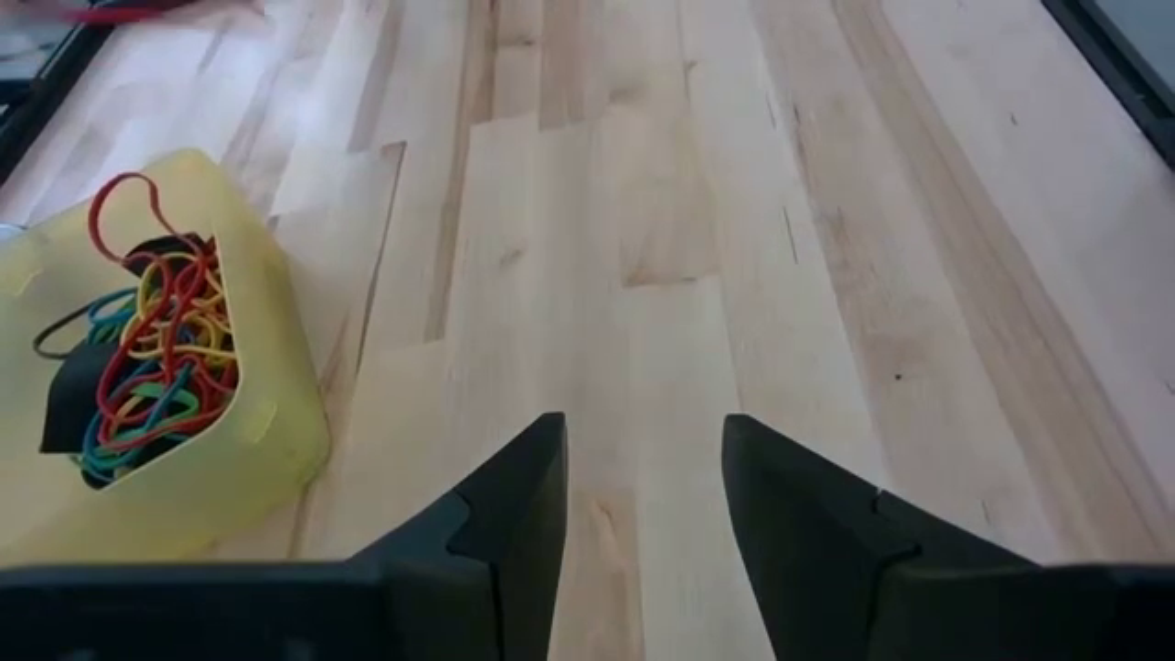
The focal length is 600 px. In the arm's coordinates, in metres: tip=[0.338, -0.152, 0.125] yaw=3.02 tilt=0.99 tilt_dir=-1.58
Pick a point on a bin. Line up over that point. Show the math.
Bin: at (166, 432)
Going straight down, the gripper lands at: (678, 591)
Error right in the picture ~ -0.210 m
Error up in the picture ~ 0.065 m
Picture right, in the arm's axes = (cos(yaw), sin(yaw)) = (cos(3.02), sin(3.02)) = (-0.993, 0.121)
Picture up, in the arm's axes = (-sin(yaw), cos(yaw)) = (-0.121, -0.993)
Move = error right * picture right + error up * picture up = -0.210 * (-0.993, 0.121) + 0.065 * (-0.121, -0.993) = (0.201, -0.090) m
New position = tip + move = (0.338, -0.152) + (0.201, -0.090) = (0.539, -0.242) m
Distance to move = sqrt(0.201**2 + (-0.090)**2) = 0.220 m
Lined up already (within 0.02 m)? 0.220 >= 0.02, so no
